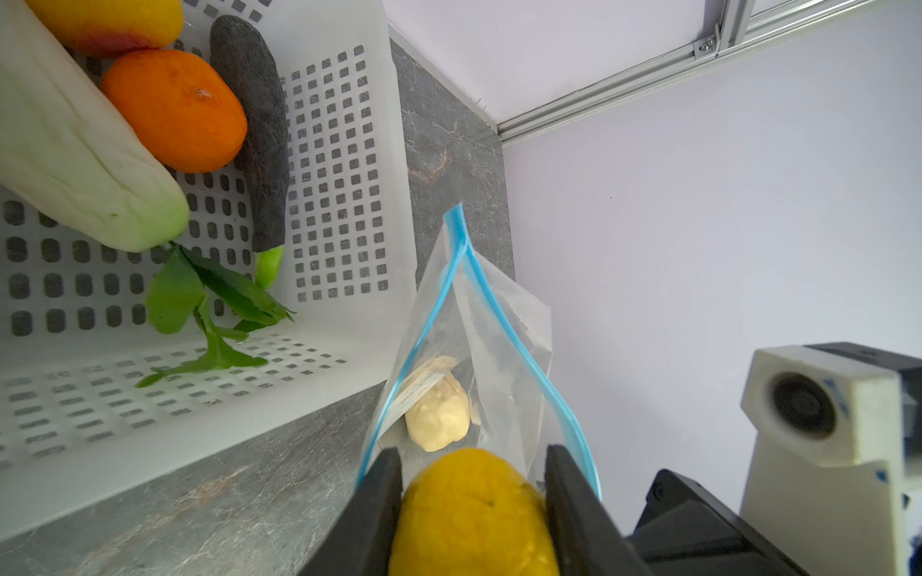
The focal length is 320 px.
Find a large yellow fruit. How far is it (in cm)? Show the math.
Pixel: (472, 526)
Edges: (401, 512), (545, 512)
Size in the image = 545 - 401 = 144 px
True size ≈ 3.6 cm
Distance from the camera = focal length × true size / size in the image = 320 × 3.6 / 144 = 8.0 cm
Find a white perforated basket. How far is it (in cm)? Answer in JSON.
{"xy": [94, 435], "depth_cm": 10.7}
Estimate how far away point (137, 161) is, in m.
0.153
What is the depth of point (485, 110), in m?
0.643
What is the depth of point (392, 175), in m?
0.218
